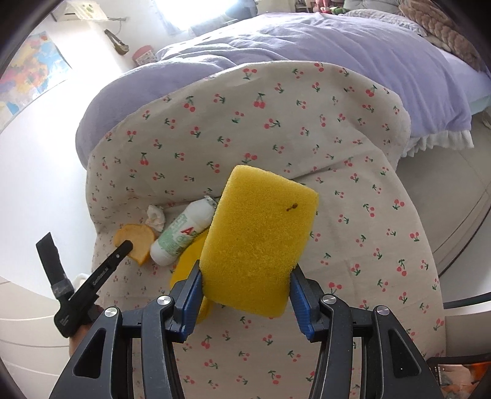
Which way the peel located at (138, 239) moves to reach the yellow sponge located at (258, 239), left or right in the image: right.
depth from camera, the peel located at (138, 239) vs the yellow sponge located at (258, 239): farther
